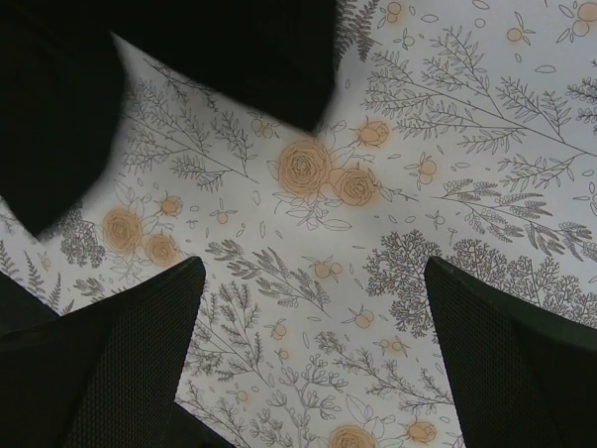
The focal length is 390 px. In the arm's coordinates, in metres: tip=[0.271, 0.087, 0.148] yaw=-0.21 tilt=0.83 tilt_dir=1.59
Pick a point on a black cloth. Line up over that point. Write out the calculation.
Black cloth: at (249, 36)
Where the gripper would land: (362, 227)
Offset right in the picture ≈ -0.082 m
Offset up in the picture ≈ 0.140 m
Picture right, in the arm's axes = (cos(yaw), sin(yaw)) = (cos(-0.21), sin(-0.21)) = (0.978, -0.208)
Picture up, in the arm's axes = (-sin(yaw), cos(yaw)) = (0.208, 0.978)
Move = offset right × picture right + offset up × picture up = -0.082 × (0.978, -0.208) + 0.140 × (0.208, 0.978) = (-0.051, 0.154) m
Target = tip + move = (0.271, 0.087) + (-0.051, 0.154) = (0.220, 0.241) m
Length of the move = √((-0.051)² + 0.154²) = 0.162 m
Lined up before moving (within 0.02 m)? 0.162 ≥ 0.02, so no
